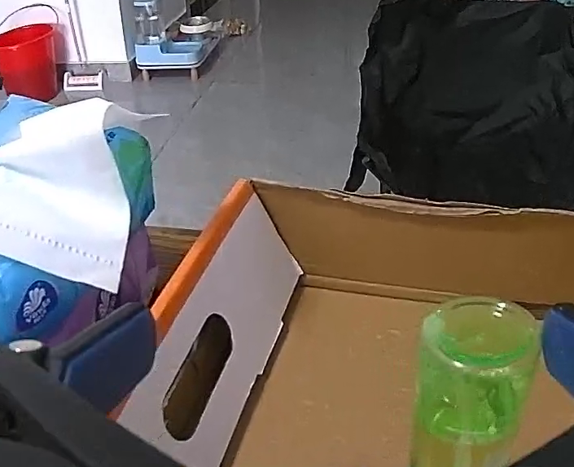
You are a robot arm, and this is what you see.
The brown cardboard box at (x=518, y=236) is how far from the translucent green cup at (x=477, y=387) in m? 0.18
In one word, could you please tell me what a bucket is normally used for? Carrying
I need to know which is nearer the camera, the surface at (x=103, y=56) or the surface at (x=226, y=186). surface at (x=226, y=186)
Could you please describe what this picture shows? A robot's gripper is positioned over an open cardboard box with a clear green container at its right, while a packet with a white sheet sticking out sits to the left and a grey floor is visible behind.
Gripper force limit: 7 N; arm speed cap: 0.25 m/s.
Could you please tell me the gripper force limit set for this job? 7 N
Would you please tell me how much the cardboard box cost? I can't tell its price from the photo.
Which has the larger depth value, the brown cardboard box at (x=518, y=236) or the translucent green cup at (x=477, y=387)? brown cardboard box
